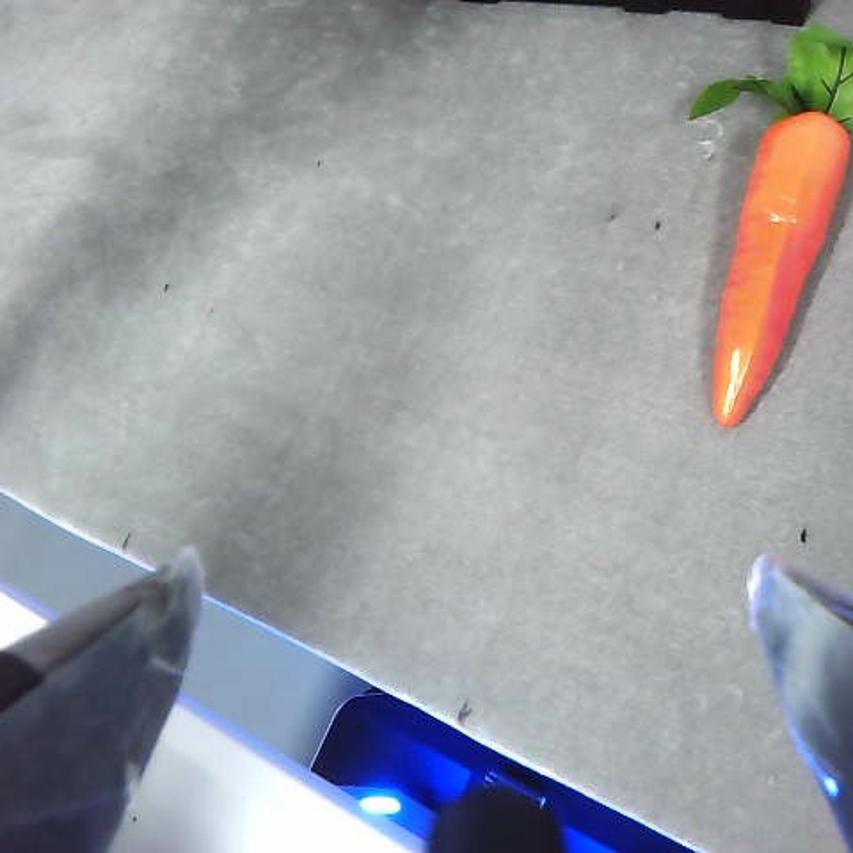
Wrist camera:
[request] Given the gripper's current pointing direction, how far ahead of the fingertips is the carrot near (834, 79)?
[A] 0.272m
[B] 0.161m
[reply] [A]
[request] How far laterally do the gripper fingers have to travel to be aligned with the carrot near (834, 79)?
[A] right by 0.156m
[B] left by 0.156m
[reply] [A]
[request] Does pointing the jaws straight at the carrot near (834, 79) require an upward or a downward shift in the gripper camera image?
[A] down
[B] up
[reply] [B]
